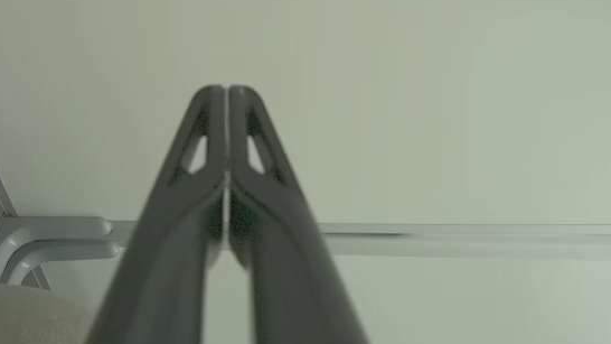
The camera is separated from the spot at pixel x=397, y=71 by 665 millimetres.
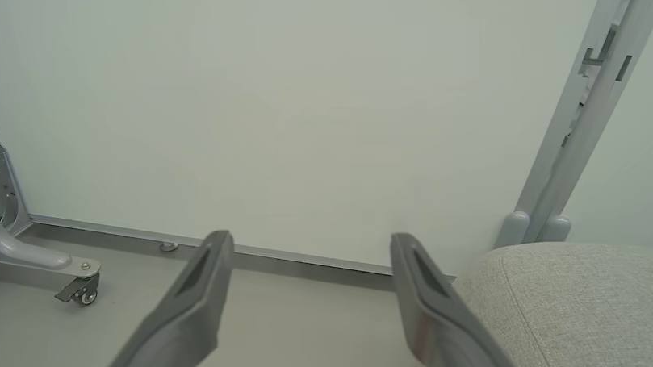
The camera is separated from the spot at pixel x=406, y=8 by 566 millimetres.
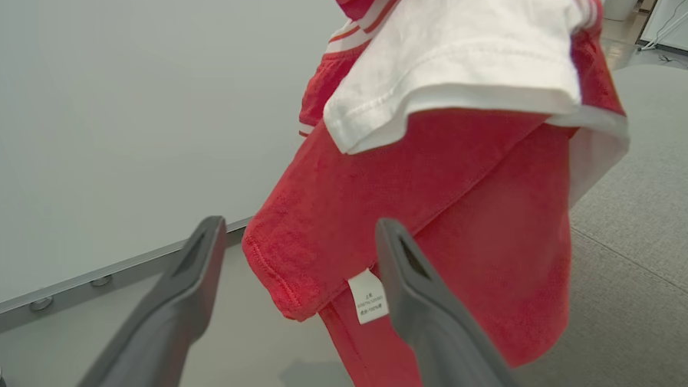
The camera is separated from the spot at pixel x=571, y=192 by 207 millimetres.
